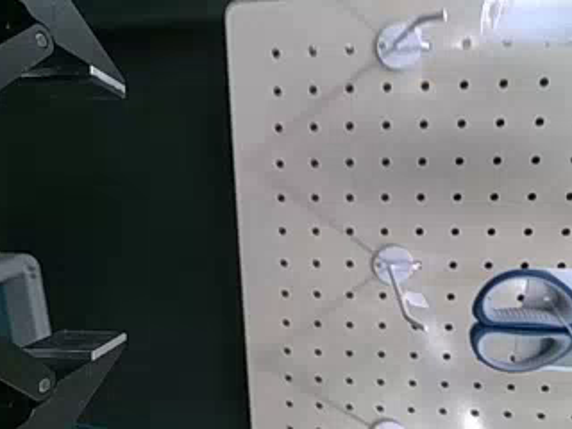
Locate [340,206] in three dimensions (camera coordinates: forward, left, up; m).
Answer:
(0.324, -0.046, 0.007)

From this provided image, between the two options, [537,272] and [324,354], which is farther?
[324,354]

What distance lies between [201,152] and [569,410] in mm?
402

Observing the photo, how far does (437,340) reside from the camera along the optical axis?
33.6 cm

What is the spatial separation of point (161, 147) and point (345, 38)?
184mm

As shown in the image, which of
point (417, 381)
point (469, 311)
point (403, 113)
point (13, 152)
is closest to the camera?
point (403, 113)

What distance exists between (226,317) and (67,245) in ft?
0.56

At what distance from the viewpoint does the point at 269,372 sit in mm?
368

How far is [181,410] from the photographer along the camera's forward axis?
1.362 ft

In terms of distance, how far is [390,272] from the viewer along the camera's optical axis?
1.039ft

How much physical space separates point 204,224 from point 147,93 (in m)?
0.12

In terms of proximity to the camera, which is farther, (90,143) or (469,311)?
(90,143)

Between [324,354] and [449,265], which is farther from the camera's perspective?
[324,354]

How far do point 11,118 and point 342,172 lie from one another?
31.1cm

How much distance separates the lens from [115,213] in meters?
0.38

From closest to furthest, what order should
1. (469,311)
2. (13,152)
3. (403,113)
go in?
(403,113), (469,311), (13,152)

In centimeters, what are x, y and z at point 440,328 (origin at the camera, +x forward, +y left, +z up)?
(33.3, -13.6, -10.0)

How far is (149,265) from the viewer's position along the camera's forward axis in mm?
381

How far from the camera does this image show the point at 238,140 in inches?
12.84

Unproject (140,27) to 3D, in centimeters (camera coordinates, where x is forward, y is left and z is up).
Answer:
(33.4, 12.3, 15.8)

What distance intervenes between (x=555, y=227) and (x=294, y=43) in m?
0.26

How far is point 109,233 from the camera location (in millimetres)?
380

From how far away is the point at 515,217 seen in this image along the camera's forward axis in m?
0.30
